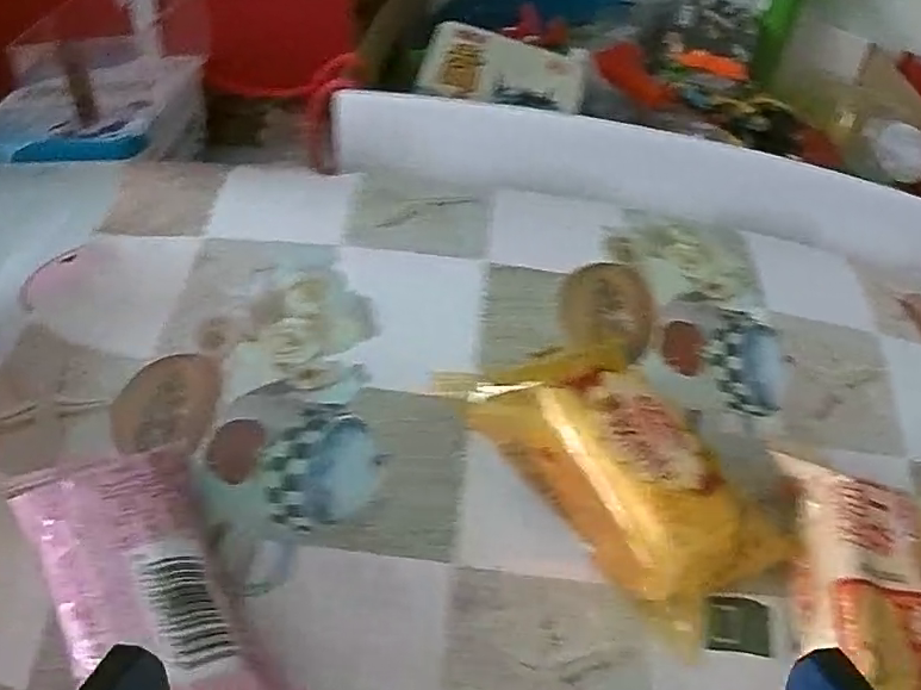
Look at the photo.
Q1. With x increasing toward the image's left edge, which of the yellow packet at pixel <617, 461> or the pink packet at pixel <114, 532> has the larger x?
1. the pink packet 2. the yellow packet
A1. 1.

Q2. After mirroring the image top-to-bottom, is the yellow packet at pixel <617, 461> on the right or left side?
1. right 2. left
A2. 1.

